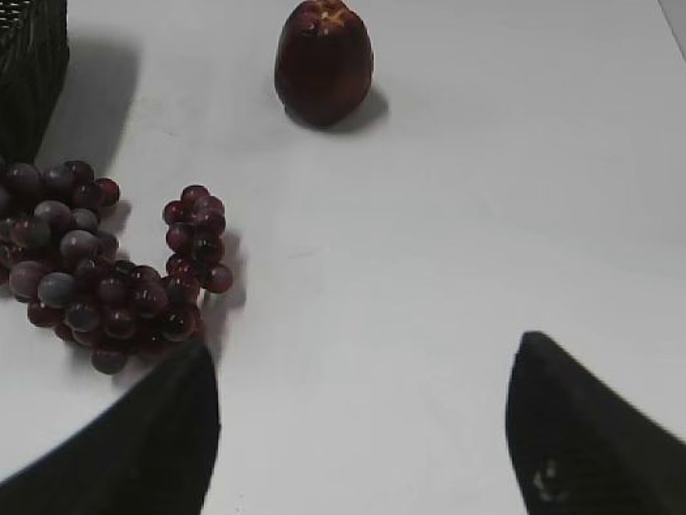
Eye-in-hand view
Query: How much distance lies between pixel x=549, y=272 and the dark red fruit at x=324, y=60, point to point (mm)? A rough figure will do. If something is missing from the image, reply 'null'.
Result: 221 millimeters
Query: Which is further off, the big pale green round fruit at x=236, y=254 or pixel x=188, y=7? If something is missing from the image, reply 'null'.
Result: null
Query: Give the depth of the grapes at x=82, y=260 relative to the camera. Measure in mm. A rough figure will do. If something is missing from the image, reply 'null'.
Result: 372 millimeters
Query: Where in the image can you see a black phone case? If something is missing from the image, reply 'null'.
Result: null
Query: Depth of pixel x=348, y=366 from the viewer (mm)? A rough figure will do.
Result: 382 millimeters
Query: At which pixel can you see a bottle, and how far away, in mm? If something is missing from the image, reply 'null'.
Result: null
